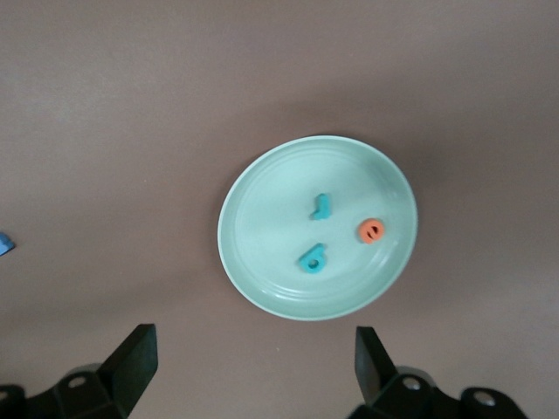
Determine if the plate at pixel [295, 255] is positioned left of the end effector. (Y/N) N
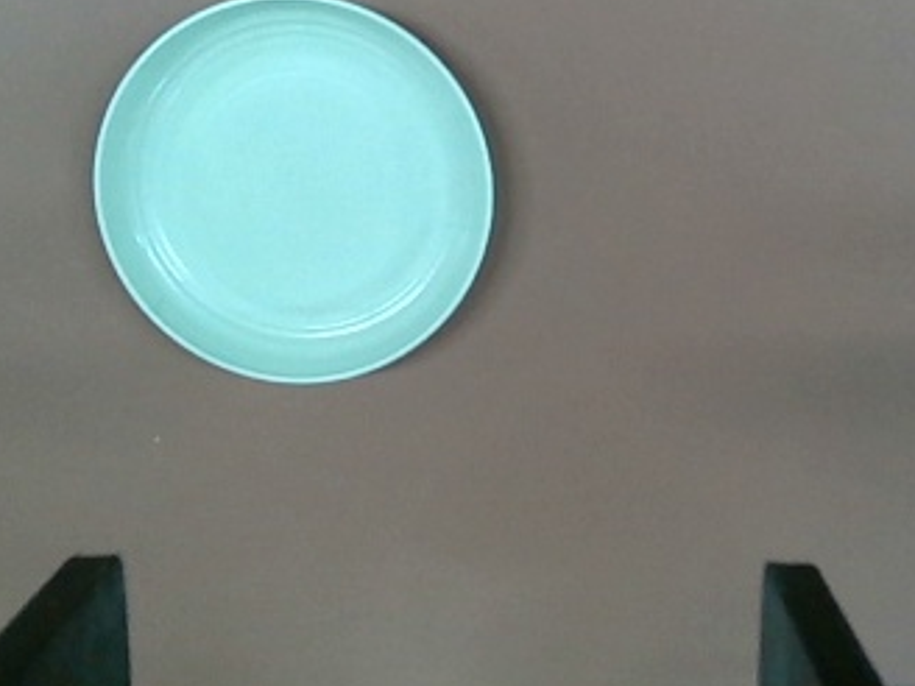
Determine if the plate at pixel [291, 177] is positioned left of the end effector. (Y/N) Y
